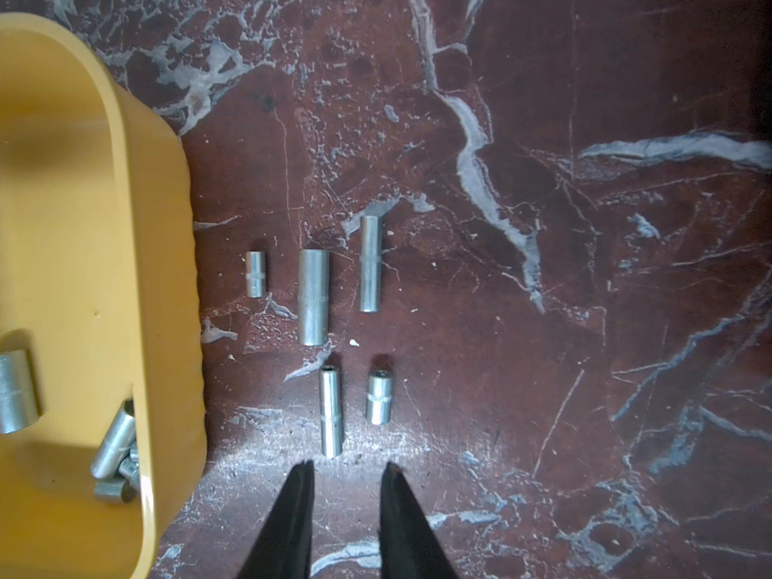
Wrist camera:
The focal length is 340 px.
- Given the gripper's current pointing direction, how far ahead of the fingertips is the short socket at (5, 367) in millimeters? Just the number.
= 100
- How far must I translate sideways so my jaws align with the short socket at (5, 367) in millimeters? Just the number. Use signs: + is right.
= -211
